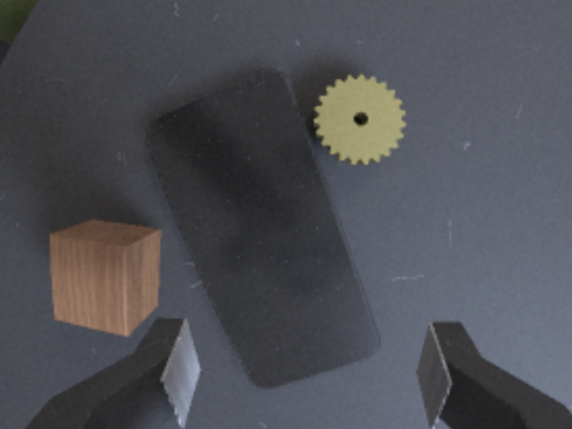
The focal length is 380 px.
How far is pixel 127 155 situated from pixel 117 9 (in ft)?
0.276

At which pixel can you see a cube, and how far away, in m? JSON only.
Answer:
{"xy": [105, 275], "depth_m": 0.154}

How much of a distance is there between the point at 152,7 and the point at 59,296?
0.503 ft

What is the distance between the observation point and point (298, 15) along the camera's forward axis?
17.5cm

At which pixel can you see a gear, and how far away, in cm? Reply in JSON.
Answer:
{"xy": [342, 119], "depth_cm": 16.3}

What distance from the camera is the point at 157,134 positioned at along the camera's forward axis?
17.9cm

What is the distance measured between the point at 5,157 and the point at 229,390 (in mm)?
201

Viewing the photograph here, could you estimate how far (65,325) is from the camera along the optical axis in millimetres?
206

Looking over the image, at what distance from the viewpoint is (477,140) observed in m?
0.178

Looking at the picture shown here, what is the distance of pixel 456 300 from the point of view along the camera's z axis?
190 millimetres

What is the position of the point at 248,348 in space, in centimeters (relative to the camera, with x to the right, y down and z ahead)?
(-2.0, 7.0, 19.1)

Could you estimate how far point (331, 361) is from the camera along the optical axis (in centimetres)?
19.0

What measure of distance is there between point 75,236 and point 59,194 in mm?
56

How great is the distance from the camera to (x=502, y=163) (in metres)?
0.178

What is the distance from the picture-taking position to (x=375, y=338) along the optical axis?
187mm

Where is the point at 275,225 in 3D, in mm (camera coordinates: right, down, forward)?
(-5, 5, 182)

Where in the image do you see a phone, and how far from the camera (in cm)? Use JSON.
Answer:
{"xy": [263, 230], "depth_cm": 18.2}
